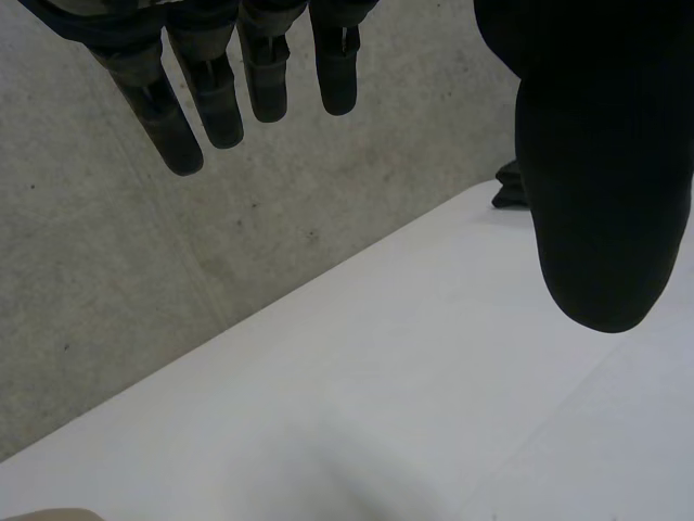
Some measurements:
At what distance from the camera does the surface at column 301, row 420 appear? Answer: 39.2 cm.
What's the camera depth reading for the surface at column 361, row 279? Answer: 68.7 cm.
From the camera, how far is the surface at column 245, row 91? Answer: 70.3 cm.
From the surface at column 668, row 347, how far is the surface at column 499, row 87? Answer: 85.4 cm.
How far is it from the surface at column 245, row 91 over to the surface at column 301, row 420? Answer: 54.6 cm.
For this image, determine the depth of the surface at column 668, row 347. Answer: 30.6 cm.
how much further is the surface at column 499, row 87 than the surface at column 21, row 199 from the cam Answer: 43.1 cm.
